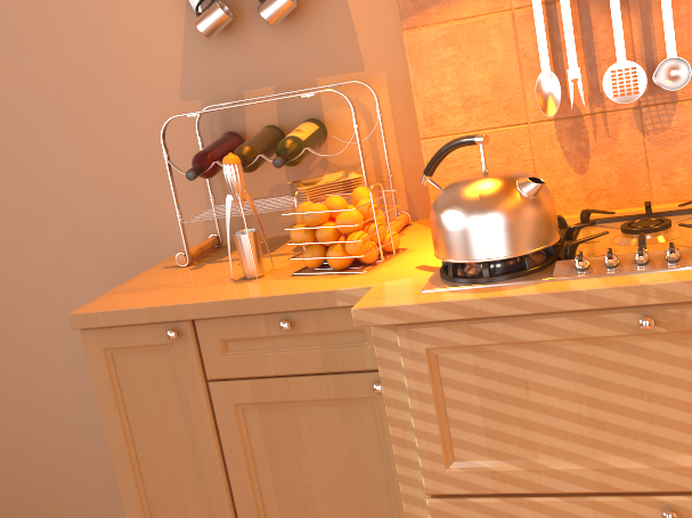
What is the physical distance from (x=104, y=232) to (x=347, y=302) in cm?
112

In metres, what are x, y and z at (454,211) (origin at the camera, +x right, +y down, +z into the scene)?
(0.20, -0.09, 1.88)

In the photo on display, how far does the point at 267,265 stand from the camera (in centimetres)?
239

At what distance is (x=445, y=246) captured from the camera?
191cm

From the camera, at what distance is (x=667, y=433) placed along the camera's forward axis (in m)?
1.79

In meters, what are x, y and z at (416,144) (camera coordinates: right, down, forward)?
(0.18, -0.29, 2.56)

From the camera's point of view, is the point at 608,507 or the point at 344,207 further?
the point at 344,207

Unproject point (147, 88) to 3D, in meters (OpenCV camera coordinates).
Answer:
(-0.54, -0.47, 2.75)

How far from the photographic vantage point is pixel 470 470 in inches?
75.4

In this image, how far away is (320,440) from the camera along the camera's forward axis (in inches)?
86.0

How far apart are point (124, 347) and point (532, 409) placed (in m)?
0.94

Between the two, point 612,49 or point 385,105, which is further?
point 385,105

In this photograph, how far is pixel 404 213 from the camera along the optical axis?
2546 mm

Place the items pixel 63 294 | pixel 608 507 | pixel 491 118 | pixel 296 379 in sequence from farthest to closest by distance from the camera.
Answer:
pixel 63 294 > pixel 491 118 > pixel 296 379 > pixel 608 507

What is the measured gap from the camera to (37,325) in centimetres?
307

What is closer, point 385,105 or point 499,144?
point 499,144

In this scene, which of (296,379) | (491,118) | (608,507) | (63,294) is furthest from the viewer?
(63,294)

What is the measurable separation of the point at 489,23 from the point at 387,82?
0.35 metres

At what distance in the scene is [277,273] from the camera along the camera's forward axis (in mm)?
2283

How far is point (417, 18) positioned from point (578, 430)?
102 centimetres

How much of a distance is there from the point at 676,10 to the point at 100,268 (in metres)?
1.71

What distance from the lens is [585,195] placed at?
2314 mm

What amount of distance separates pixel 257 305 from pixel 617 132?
0.88m
